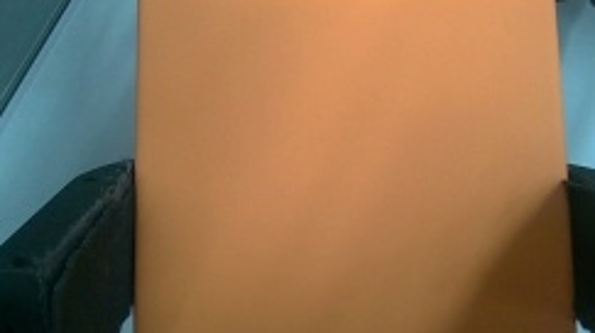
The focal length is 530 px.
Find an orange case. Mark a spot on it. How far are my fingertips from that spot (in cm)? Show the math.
Where the fingertips would meet: pixel (346, 194), depth ≈ 11.4 cm
Orange case: pixel (356, 324), depth ≈ 8.2 cm
Forward = object depth − fingertip depth = 8.2 − 11.4 = -3.2 cm
Right of the fingertips ≈ -0.1 cm
Down from the fingertips ≈ 1.8 cm
Distance = √(forward² + right² + down²) = √((-3.2)² + (-0.1)² + 1.8²) = 3.7 cm
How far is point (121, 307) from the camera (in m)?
0.080
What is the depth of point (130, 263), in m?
0.084
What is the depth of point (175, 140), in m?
0.084
